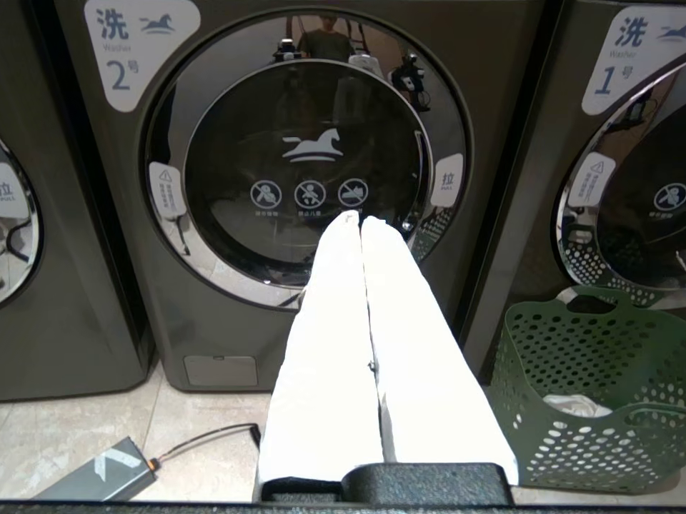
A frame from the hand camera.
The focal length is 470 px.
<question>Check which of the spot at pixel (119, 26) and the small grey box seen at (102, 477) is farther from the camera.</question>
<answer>small grey box seen at (102, 477)</answer>
